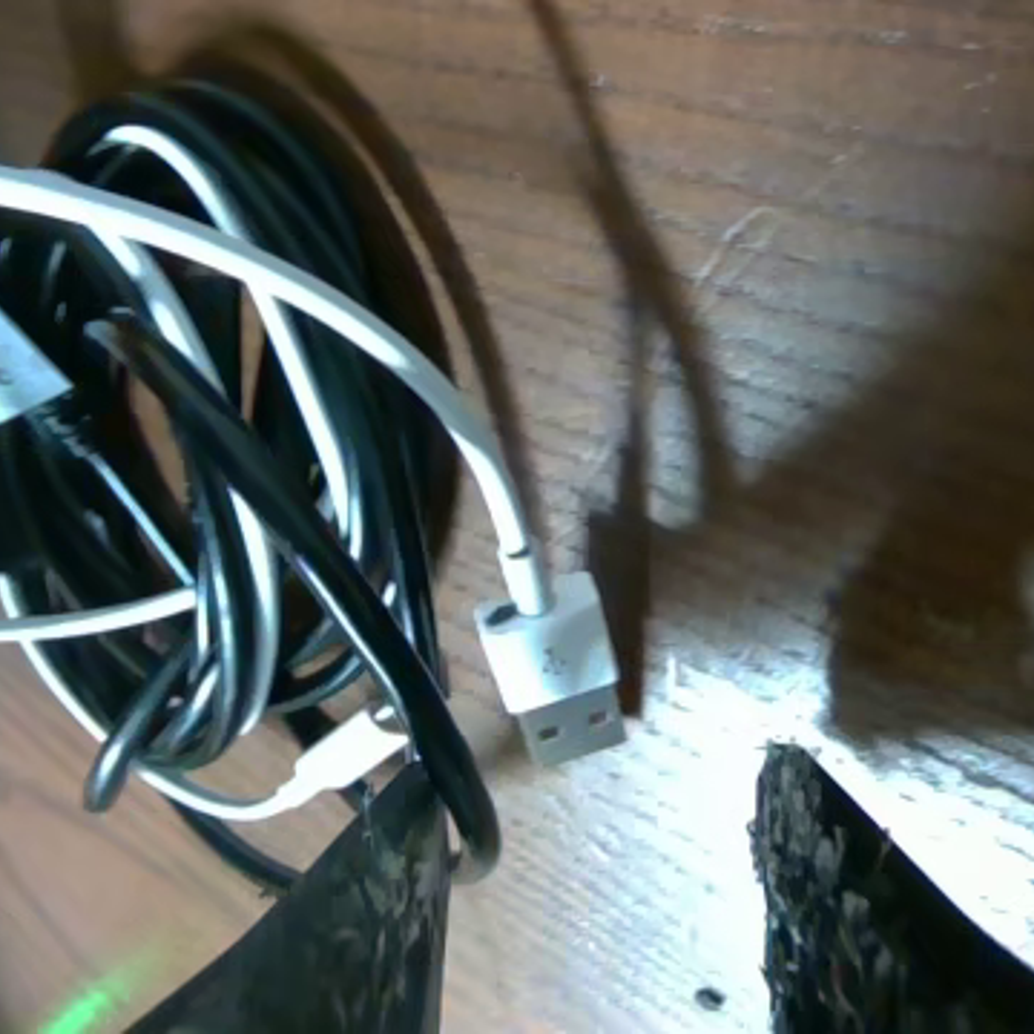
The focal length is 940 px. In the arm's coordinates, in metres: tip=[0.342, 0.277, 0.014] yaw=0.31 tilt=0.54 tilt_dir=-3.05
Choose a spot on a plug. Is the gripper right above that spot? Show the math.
Plug: pixel (547, 647)
Spot straight below the gripper: (678, 745)
Gap right in the image ≈ -0.012 m
Gap up in the image ≈ 0.014 m
Image right, in the arm's axes = (cos(yaw), sin(yaw)) = (cos(0.31), sin(0.31)) = (0.952, 0.305)
Image up, in the arm's axes = (-sin(yaw), cos(yaw)) = (-0.305, 0.952)
Move = gap right × image right + gap up × image up = -0.012 × (0.952, 0.305) + 0.014 × (-0.305, 0.952) = (-0.016, 0.010) m
Target = tip + move = (0.342, 0.277) + (-0.016, 0.010) = (0.326, 0.287) m
Distance to move = √((-0.016)² + 0.010²) = 0.019 m
Lined up (within 0.02 m)? 0.019 < 0.02, so yes
